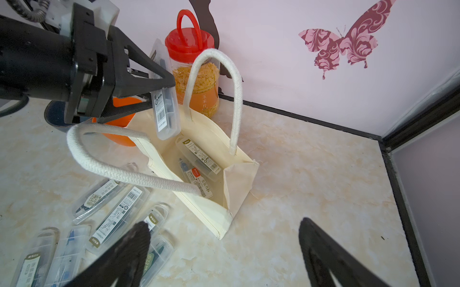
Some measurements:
[INFO] TCP to the red-lidded jar at (187, 41) along tool axis: 333 millimetres.
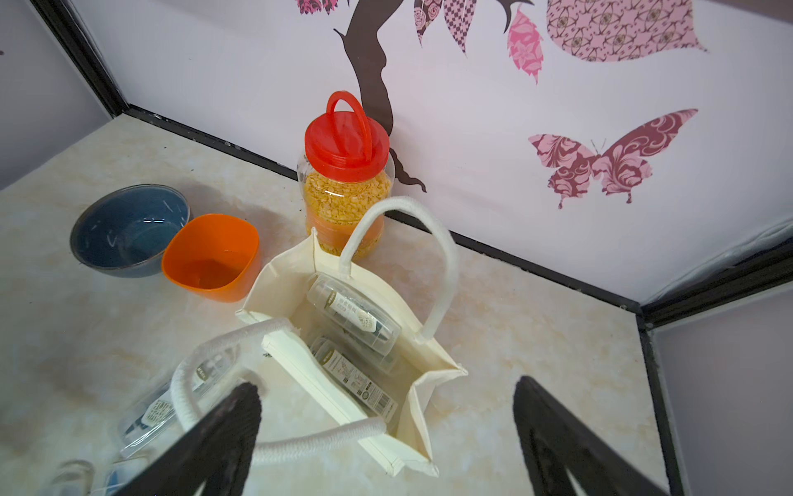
[INFO] TCP to the handle at (403, 203) along tool axis: 150 millimetres.
